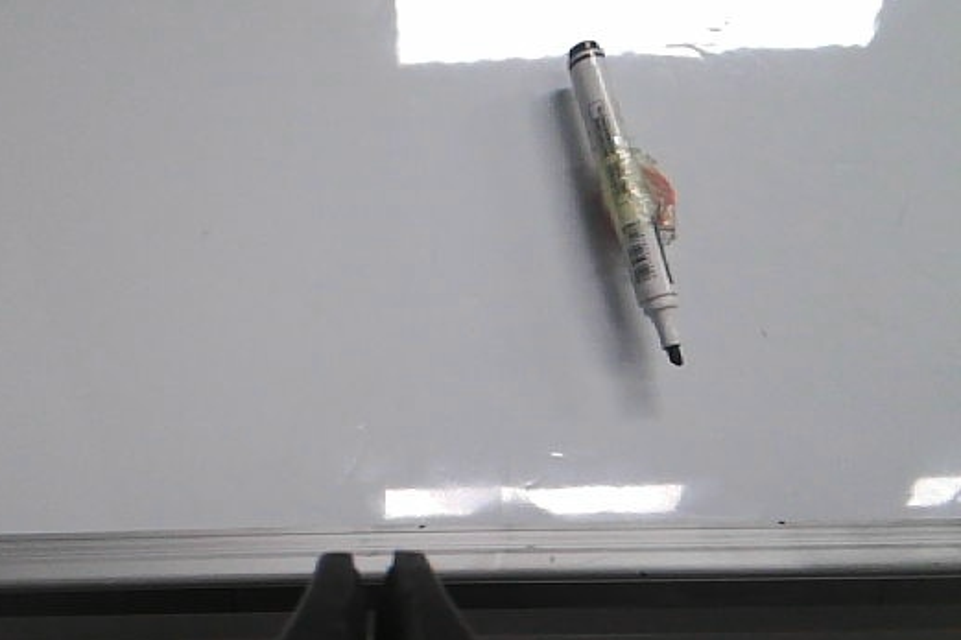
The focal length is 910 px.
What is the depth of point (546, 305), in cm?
36.7
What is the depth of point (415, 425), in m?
0.353
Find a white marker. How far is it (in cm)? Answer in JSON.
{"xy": [631, 203], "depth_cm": 35.1}
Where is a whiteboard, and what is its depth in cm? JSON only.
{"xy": [196, 240], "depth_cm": 36.6}
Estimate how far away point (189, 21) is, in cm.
39.1
